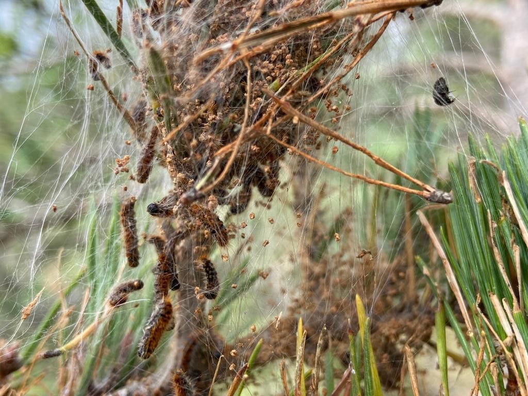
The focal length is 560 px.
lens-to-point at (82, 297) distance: 20 cm
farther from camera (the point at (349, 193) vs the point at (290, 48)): the point at (349, 193)
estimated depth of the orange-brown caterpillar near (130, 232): 18 cm
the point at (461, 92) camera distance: 20 cm
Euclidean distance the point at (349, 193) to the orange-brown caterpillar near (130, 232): 8 cm
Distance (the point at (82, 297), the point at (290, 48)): 11 cm
